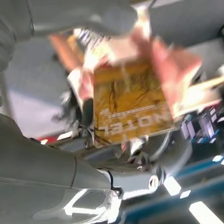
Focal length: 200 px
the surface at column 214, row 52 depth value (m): 2.57
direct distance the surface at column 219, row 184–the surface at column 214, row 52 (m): 2.28
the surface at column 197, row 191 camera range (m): 3.39
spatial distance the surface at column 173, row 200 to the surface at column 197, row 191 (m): 0.46
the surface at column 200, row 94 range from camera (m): 2.70
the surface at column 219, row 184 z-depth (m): 3.32
